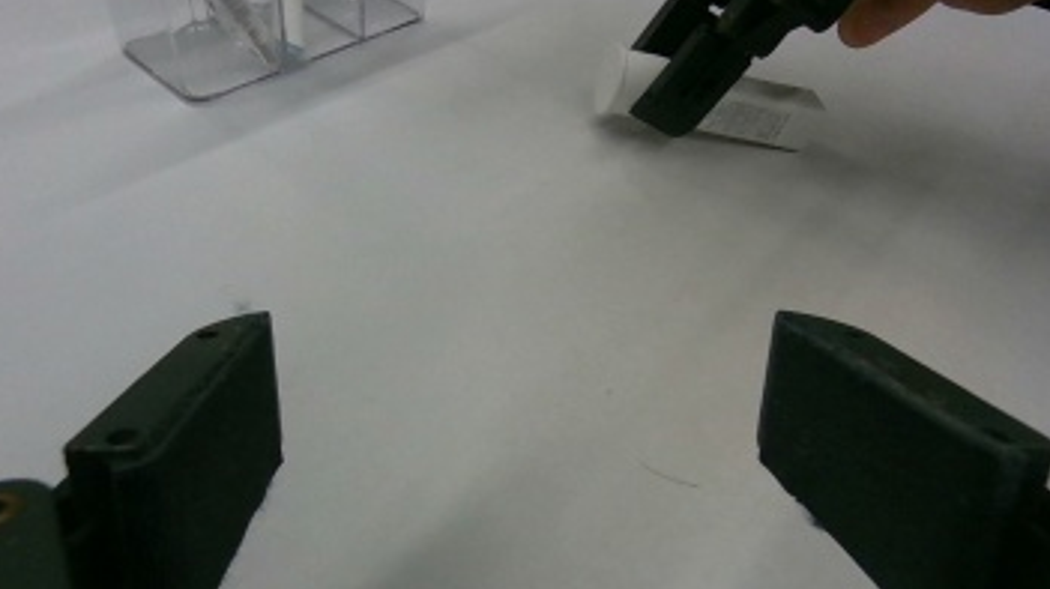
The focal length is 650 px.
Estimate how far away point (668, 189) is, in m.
0.245
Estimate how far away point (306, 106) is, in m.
0.257
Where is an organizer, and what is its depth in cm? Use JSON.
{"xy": [228, 10], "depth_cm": 23.3}
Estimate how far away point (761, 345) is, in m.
0.197
